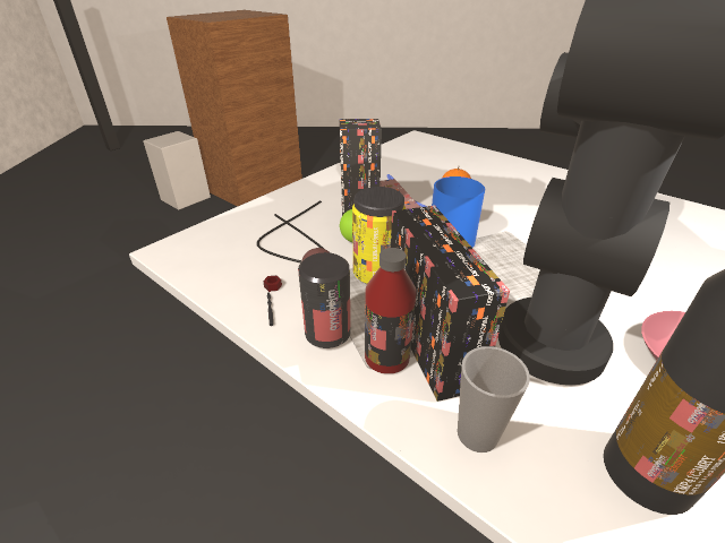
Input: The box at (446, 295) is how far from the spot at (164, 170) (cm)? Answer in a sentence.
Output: The real-world distance between the spot at (164, 170) and the box at (446, 295) is approximately 212.6 cm.
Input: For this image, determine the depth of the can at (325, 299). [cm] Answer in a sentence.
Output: The camera sees the can at (325, 299) at a depth of 54.0 cm.
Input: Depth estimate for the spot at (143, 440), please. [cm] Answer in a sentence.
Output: The picture puts the spot at (143, 440) at a depth of 120.8 cm.
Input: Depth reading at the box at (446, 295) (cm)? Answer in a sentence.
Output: The z-distance from the camera to the box at (446, 295) is 44.6 cm.
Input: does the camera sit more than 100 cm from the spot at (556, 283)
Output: no
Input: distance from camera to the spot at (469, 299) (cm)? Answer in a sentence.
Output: Relative to the camera, the spot at (469, 299) sits at a depth of 43.5 cm.
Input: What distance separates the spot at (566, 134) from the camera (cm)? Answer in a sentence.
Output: In camera coordinates, the spot at (566, 134) has a depth of 61.8 cm.
